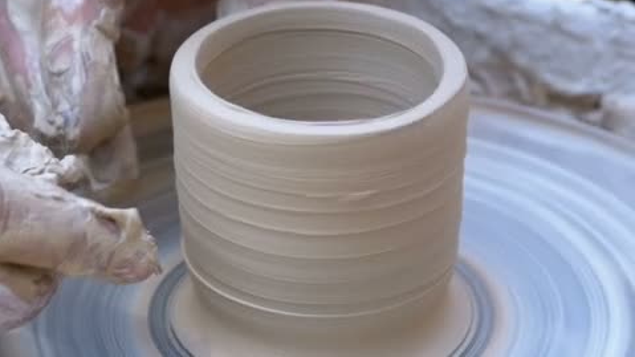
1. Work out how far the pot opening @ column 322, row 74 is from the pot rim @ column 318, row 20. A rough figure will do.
~2 cm
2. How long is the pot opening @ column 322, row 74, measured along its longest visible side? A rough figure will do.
Probably 7 cm.
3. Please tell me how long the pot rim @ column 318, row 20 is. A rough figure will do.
7 cm.
